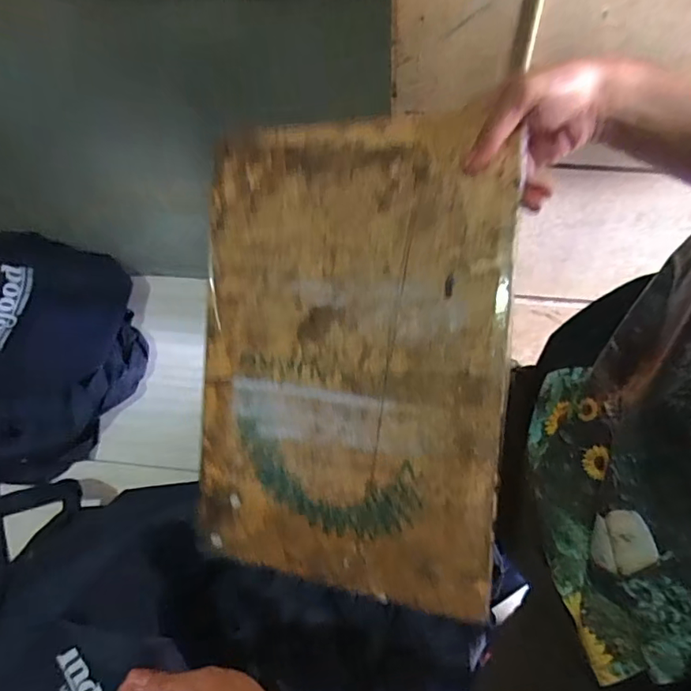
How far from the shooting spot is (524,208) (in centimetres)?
40.4

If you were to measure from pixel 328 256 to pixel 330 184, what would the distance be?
2.39 inches

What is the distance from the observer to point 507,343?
40.6cm

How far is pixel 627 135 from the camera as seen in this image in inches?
17.00

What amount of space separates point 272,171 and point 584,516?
1.300 ft

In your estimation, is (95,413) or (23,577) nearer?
(23,577)

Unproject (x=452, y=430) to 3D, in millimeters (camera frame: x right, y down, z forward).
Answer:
(86, 69, 418)

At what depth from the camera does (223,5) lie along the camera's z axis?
0.633 metres

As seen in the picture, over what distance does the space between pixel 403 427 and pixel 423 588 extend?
13.3 centimetres

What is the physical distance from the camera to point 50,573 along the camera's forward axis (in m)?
0.706

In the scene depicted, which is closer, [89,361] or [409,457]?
[409,457]

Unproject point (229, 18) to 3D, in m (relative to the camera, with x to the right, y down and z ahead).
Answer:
(-0.134, -0.378, 0.655)

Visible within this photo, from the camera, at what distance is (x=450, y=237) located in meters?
0.424

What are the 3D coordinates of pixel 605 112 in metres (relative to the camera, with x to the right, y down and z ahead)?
(0.201, -0.178, 0.418)

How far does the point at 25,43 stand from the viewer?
2.366ft

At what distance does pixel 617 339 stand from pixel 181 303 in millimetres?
862

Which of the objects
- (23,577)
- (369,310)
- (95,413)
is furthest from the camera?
(95,413)

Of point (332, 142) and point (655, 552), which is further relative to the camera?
point (332, 142)

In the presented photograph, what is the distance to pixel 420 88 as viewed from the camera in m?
0.511

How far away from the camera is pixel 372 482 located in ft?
1.460

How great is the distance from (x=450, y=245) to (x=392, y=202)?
2.46 inches

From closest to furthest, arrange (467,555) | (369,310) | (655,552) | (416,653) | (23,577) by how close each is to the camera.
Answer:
1. (655,552)
2. (467,555)
3. (369,310)
4. (416,653)
5. (23,577)

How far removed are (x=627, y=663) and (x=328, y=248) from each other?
1.296ft
